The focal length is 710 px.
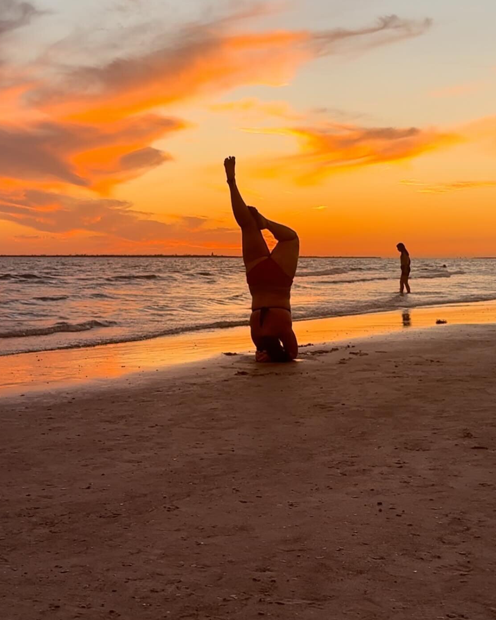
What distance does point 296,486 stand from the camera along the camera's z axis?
4.48 metres

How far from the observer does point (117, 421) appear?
6.53 metres

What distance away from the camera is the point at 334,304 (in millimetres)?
23740

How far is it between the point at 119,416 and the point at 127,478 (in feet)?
6.72

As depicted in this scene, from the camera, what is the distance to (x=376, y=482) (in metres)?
4.47

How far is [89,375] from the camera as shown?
31.5ft

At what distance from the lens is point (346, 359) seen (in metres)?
9.97

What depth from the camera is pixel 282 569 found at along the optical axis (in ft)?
10.9

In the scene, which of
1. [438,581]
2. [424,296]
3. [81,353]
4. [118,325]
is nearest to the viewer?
[438,581]

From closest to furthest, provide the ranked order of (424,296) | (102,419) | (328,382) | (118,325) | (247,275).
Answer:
1. (102,419)
2. (328,382)
3. (247,275)
4. (118,325)
5. (424,296)

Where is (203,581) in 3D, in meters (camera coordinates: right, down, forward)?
(-0.20, 1.21, 3.22)

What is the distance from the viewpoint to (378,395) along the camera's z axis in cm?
713

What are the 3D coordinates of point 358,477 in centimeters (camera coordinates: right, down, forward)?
(71, 107, 460)

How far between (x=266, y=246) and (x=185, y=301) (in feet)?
53.1

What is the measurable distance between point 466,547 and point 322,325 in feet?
43.8

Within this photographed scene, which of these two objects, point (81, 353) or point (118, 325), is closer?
point (81, 353)

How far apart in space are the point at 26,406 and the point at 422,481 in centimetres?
448

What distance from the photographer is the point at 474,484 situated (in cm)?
437

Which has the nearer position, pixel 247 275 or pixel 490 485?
pixel 490 485

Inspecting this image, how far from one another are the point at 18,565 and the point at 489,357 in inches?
293

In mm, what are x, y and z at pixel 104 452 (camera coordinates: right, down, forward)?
(-1082, 1077, 5482)

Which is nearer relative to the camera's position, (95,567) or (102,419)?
(95,567)

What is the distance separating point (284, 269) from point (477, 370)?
2991mm
